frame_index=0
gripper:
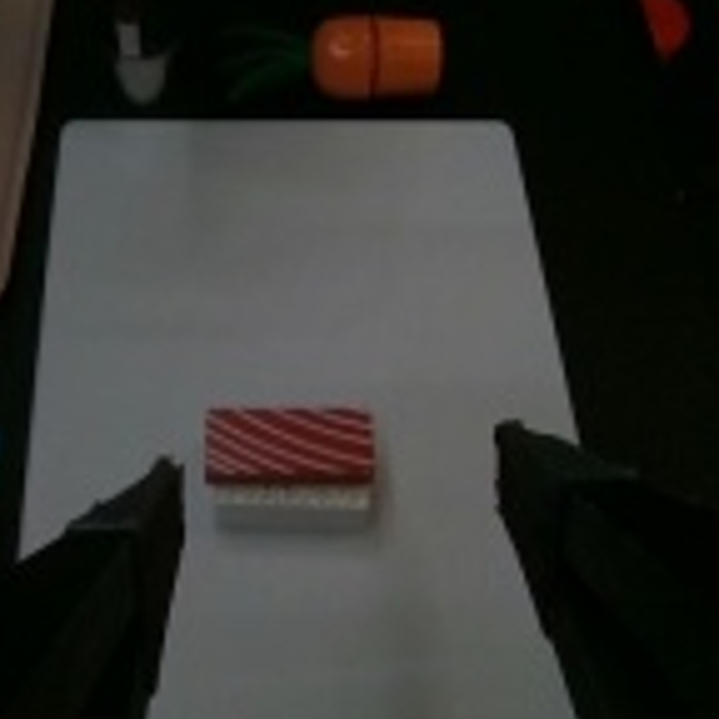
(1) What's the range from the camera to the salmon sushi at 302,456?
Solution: 344 millimetres
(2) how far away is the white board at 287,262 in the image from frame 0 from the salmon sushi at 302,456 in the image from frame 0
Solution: 109 millimetres
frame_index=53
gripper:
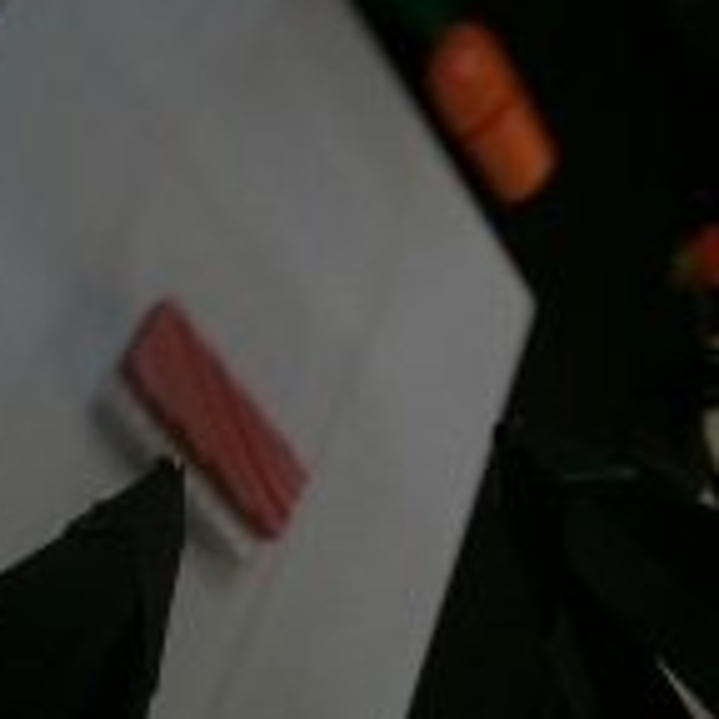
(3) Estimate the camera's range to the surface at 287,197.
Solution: 339 millimetres
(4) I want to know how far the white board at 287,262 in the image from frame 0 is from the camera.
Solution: 425 millimetres
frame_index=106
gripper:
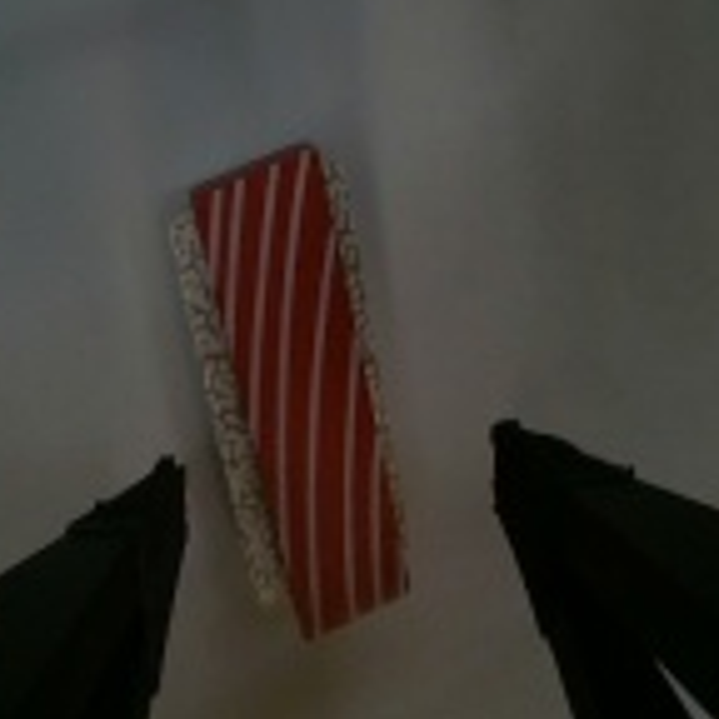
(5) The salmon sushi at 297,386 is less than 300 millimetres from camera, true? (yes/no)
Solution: Yes
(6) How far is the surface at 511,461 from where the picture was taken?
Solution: 138 millimetres
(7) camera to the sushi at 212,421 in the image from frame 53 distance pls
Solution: 270 millimetres
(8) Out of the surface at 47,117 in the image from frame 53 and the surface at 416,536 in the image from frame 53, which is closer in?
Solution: The surface at 47,117 in the image from frame 53
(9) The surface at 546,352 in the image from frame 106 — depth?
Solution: 201 millimetres
